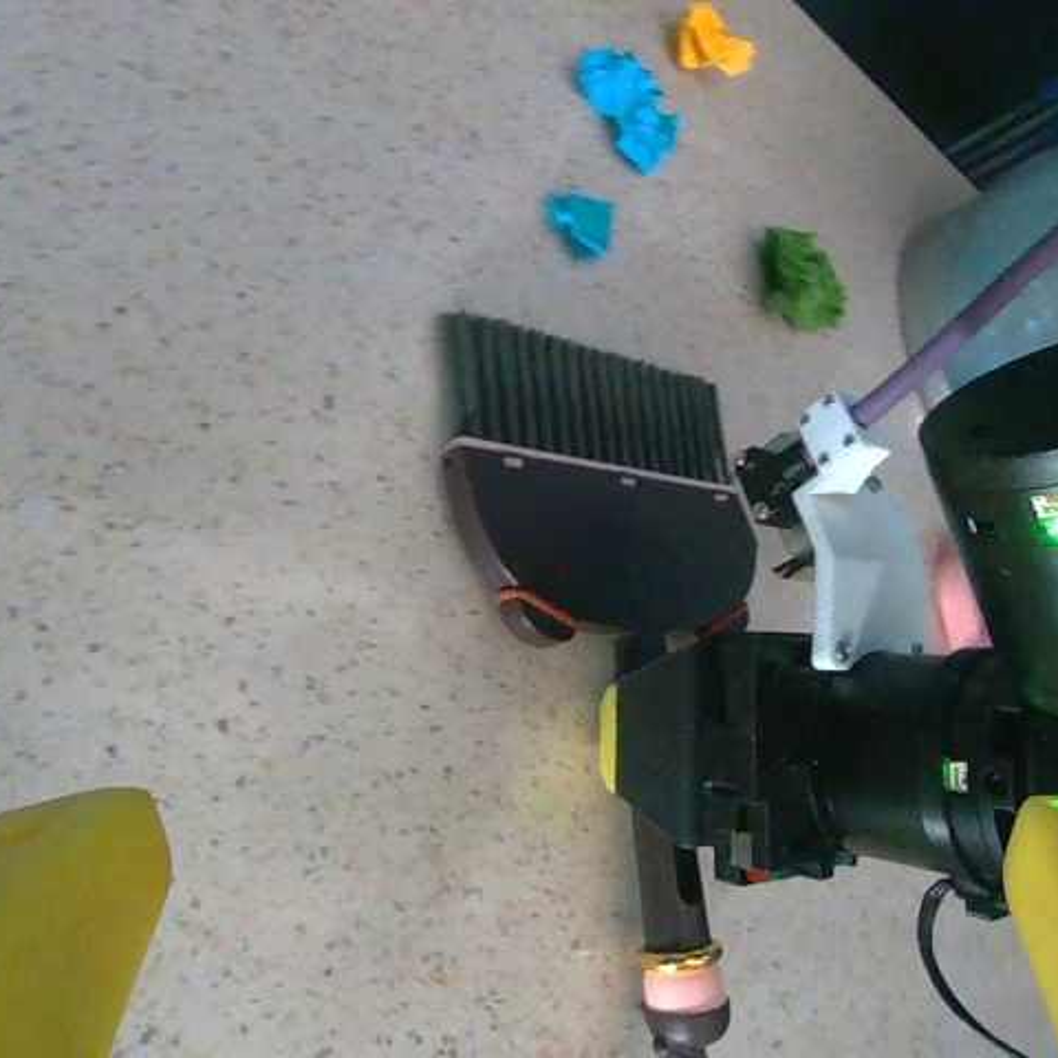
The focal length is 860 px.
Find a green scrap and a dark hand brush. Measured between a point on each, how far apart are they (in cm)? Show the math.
Green scrap: at (803, 278), depth ≈ 43.3 cm
Dark hand brush: at (605, 497), depth ≈ 32.0 cm
Gap in the image plane ≈ 15.5 cm
Depth gap = 43.3 - 32.0 = 11.3 cm
Distance = √(gap in the image plane² + depth gap²) = √(15.5² + 11.3²) = 19.2 cm
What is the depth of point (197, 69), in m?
0.272
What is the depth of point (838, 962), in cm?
37.7
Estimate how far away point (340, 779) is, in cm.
25.1
